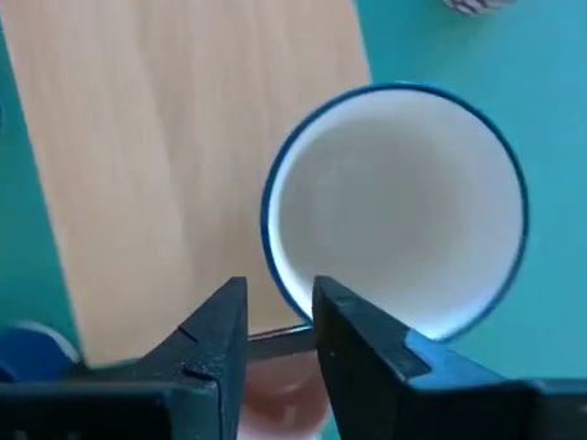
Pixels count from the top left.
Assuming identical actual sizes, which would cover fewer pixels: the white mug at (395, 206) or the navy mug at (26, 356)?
the navy mug

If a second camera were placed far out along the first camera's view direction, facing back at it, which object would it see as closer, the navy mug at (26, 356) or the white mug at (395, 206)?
the navy mug

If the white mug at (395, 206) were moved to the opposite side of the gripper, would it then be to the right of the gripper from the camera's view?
no

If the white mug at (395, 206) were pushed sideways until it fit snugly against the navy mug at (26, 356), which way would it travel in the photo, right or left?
left

